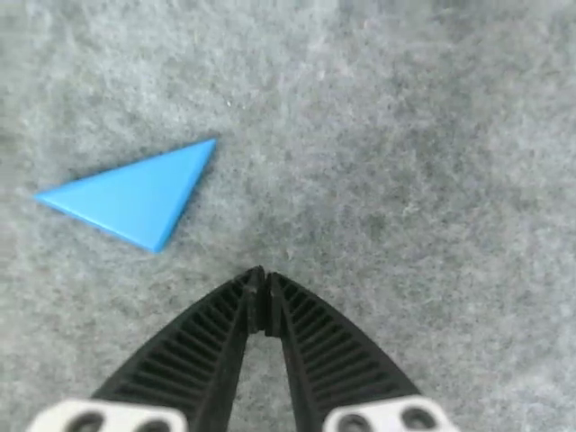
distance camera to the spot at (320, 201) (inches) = 4.7
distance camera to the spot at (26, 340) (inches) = 4.6
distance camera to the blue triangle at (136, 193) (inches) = 4.2
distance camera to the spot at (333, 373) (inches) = 3.4
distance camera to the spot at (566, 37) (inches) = 4.8
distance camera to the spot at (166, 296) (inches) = 4.7
